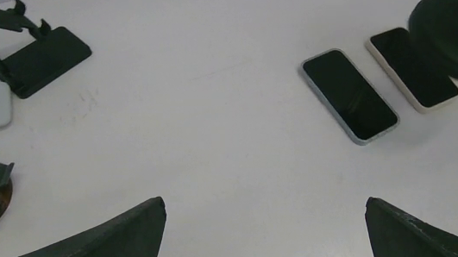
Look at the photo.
Question: How much distance separates the camera from the phone seen at (361, 111)? Report lengths in centimetres.
Answer: I'd estimate 45.3 centimetres.

Question: how far left or right do the fingers have to go to be in line with the phone seen at (361, 111)
Report lengths in centimetres.
Answer: About 12.6 centimetres to the right, I think.

